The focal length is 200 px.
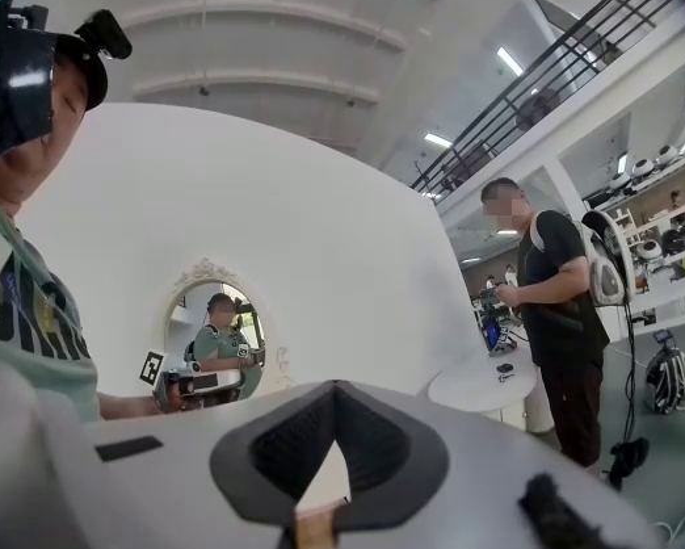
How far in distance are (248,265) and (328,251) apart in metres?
0.43

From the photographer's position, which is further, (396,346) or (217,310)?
(396,346)

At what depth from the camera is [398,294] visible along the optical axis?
1.18 meters

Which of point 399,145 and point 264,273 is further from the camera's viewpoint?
point 399,145

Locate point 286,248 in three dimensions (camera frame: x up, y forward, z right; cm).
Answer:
(13.4, 99.2, -28.7)

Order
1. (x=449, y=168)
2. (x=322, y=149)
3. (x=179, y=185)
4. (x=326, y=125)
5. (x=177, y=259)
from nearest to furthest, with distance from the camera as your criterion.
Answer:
1. (x=177, y=259)
2. (x=179, y=185)
3. (x=322, y=149)
4. (x=449, y=168)
5. (x=326, y=125)

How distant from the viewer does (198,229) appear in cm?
84.2

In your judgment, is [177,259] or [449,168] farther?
[449,168]

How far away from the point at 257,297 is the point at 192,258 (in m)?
0.37

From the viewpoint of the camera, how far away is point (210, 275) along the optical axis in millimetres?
791

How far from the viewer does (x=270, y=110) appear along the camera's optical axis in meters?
4.09

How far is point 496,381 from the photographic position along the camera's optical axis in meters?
0.74

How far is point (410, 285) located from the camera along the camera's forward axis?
124.4 centimetres

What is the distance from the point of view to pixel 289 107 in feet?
13.58

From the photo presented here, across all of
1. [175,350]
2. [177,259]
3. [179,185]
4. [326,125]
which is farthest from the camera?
[326,125]

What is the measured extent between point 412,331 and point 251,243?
103.9cm

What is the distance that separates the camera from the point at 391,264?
48.68 inches

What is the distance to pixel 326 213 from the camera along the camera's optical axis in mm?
1167

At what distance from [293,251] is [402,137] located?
219.02 inches

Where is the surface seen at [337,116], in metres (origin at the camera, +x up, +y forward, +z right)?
(4.398, 4.693, -0.095)

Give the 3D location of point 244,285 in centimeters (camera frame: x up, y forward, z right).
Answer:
(-4.9, 84.4, -44.8)

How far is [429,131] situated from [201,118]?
587.3cm

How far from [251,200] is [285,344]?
79.3 cm
